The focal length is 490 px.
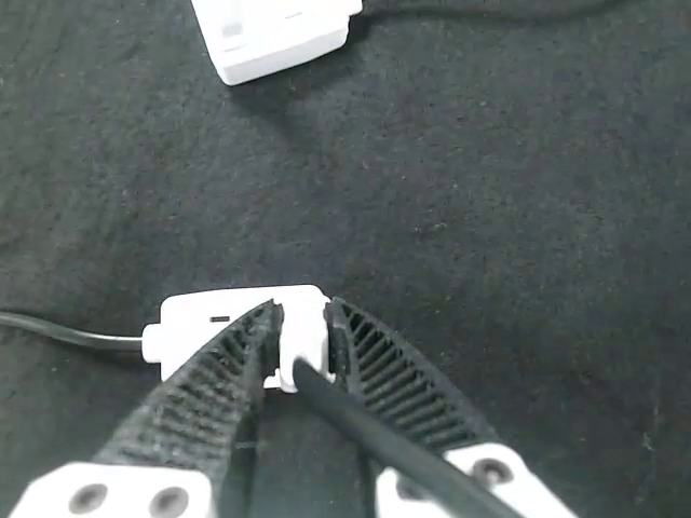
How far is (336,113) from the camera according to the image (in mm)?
176

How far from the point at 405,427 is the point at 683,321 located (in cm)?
11.9

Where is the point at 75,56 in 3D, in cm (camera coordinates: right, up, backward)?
(-10.1, 7.4, -18.8)

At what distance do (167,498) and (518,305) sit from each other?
12.3 cm

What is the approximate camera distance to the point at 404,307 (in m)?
0.161

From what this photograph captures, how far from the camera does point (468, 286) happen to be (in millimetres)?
161

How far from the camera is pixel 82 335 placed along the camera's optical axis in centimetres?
16.6

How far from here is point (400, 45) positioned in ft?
0.589

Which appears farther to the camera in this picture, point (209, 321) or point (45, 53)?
point (45, 53)

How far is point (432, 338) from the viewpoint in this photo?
15.9 centimetres

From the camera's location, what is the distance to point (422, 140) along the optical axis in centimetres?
17.2

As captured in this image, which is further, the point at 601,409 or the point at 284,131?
the point at 284,131

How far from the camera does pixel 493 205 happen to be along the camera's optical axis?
0.166 meters

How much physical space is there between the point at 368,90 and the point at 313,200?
0.045 m

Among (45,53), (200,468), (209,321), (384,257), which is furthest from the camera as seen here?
(45,53)

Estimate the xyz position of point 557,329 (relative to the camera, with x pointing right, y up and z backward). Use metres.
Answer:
(0.069, -0.025, -0.157)

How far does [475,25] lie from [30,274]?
7.14 inches

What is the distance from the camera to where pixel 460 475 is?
73 mm

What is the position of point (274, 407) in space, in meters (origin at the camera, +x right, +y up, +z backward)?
(-0.021, -0.050, -0.158)

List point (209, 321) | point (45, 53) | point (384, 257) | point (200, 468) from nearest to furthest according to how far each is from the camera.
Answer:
point (200, 468), point (209, 321), point (384, 257), point (45, 53)

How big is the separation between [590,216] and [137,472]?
0.151 m

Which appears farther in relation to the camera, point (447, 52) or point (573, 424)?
point (447, 52)

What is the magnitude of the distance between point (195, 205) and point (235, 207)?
1.4 centimetres
